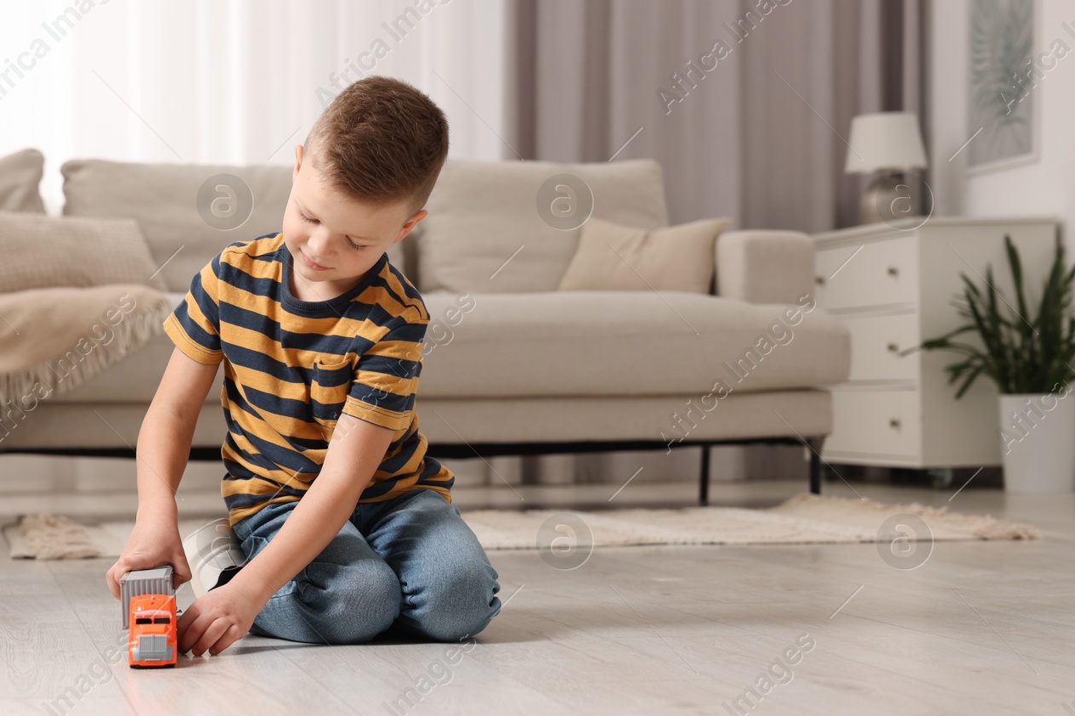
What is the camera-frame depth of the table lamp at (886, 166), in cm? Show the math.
Edges: (886, 111), (886, 221)
True size parallel to the image plane: about 33.4 cm
Size in the image = 221 - 111 = 110 px
Focal length: about 1240 px
Distance = focal length * true size / size in the image = 1240 * 33.4 / 110 = 376.5 cm
